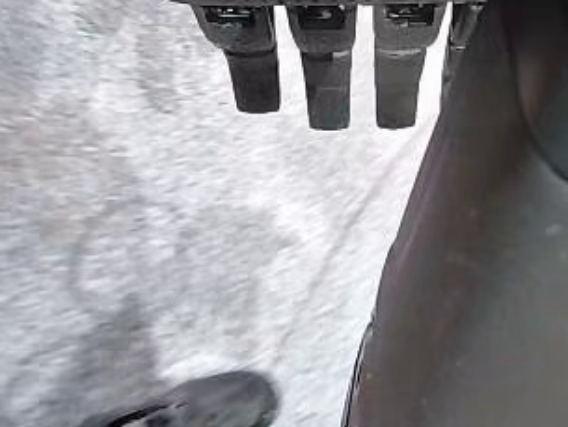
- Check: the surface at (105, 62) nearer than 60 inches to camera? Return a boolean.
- True
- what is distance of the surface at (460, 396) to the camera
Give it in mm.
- 70 millimetres
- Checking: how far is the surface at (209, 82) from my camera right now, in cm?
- 67.9 centimetres
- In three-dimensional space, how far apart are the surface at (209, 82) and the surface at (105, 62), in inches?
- 4.5 inches
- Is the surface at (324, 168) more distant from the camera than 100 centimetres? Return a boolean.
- False
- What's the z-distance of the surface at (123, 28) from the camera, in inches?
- 26.7 inches
